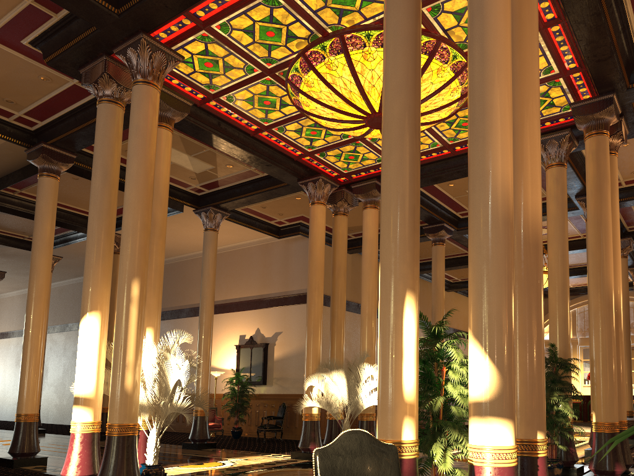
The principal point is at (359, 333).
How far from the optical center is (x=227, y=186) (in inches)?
500

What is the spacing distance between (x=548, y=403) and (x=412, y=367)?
4.40 meters

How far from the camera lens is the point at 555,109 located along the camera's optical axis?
9.23 m

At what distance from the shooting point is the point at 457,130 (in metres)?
9.99

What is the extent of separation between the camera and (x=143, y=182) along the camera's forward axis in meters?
6.97

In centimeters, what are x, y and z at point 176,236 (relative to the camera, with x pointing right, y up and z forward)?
(-589, 312, 1724)

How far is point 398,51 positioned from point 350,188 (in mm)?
7837

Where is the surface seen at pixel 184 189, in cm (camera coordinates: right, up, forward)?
(-426, 347, 1299)

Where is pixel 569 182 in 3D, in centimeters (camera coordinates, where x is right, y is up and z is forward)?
(450, 327, 1165)

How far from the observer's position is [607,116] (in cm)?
835

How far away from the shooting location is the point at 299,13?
689 centimetres

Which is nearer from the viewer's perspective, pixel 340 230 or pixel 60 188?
pixel 340 230

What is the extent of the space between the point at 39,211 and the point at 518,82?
354 inches

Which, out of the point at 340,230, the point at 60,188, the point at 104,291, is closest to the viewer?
the point at 104,291

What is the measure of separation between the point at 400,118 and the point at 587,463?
27.7ft

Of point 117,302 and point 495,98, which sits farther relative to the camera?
point 117,302

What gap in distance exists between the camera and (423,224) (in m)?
15.5

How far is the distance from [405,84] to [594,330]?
16.7ft

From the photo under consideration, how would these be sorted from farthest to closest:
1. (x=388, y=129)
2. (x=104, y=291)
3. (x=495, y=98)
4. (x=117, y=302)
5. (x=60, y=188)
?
(x=60, y=188), (x=104, y=291), (x=117, y=302), (x=388, y=129), (x=495, y=98)

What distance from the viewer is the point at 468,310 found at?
4199 mm

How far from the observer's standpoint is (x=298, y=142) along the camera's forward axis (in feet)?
34.4

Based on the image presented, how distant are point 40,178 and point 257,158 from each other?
406 cm

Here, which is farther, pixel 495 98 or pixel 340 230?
pixel 340 230
